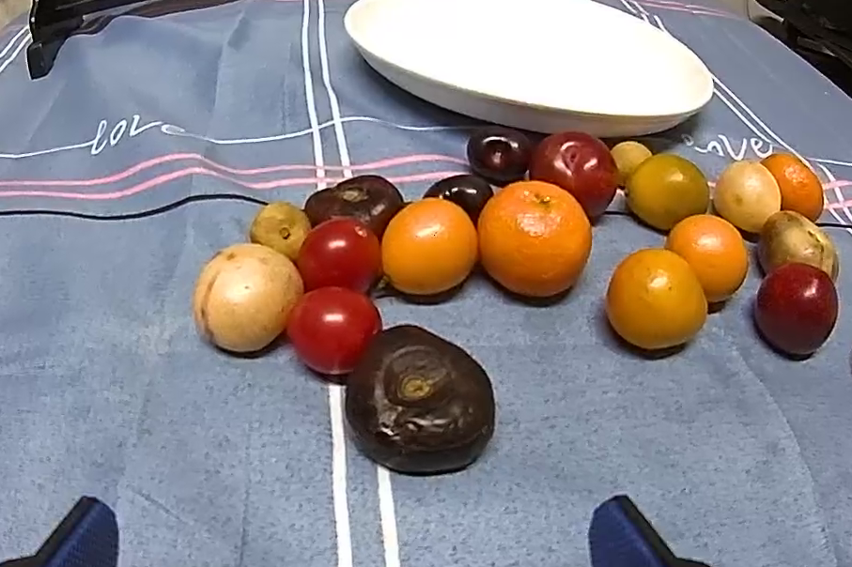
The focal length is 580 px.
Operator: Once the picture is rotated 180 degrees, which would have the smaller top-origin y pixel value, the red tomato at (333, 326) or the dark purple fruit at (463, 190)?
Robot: the red tomato
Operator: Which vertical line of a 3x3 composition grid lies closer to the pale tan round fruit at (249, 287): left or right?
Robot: left
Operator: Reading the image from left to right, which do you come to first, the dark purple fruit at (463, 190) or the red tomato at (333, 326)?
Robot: the red tomato
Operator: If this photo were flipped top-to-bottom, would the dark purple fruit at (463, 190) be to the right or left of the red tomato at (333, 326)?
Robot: right
